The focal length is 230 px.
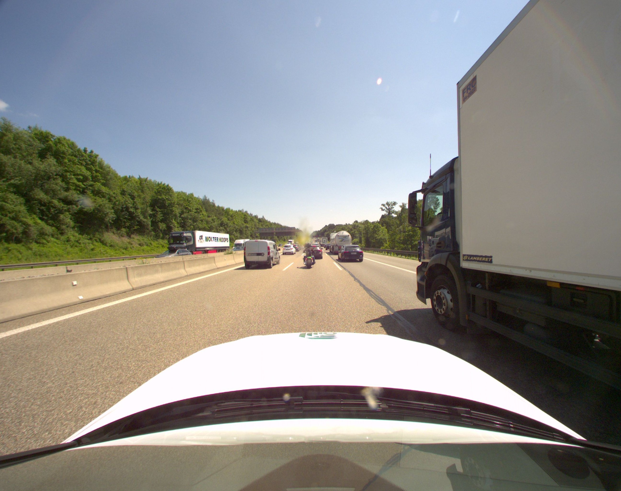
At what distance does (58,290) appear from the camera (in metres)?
5.98

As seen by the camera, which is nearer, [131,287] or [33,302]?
[33,302]

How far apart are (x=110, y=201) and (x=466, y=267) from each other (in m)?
52.9

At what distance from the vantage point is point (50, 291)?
5773 mm

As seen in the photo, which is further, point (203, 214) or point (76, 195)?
point (203, 214)

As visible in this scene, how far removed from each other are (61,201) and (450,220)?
5235 cm

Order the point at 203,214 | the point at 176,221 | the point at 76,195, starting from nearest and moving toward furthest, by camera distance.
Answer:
the point at 76,195, the point at 176,221, the point at 203,214

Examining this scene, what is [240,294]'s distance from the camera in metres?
7.22

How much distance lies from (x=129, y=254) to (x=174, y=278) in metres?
35.4

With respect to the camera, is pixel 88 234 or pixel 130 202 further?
pixel 130 202

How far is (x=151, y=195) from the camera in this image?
5201 centimetres

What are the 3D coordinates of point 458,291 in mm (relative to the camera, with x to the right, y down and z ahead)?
(2341, 767, 3778)

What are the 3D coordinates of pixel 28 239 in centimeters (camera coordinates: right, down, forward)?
(-3444, -50, 2797)

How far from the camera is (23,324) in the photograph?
15.5 feet

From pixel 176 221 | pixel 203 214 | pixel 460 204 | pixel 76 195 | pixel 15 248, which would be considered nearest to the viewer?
pixel 460 204

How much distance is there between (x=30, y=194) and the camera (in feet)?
98.9

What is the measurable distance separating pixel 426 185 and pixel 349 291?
3.91 metres

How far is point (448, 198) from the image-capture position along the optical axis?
161 inches

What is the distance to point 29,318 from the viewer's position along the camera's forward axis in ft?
16.8

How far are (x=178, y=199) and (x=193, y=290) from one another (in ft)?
207

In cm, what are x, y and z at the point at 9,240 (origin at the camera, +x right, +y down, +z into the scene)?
(-3475, -36, 2647)

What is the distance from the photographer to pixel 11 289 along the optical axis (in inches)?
199

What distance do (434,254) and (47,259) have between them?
3881 centimetres
